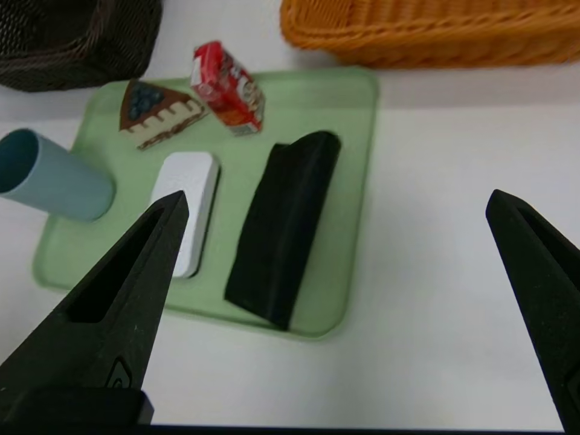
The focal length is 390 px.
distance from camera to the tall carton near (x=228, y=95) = 36.3cm
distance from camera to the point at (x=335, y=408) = 31.1cm
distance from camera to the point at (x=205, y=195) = 39.1cm
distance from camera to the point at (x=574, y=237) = 29.0cm
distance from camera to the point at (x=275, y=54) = 44.9cm
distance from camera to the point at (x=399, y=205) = 34.6cm
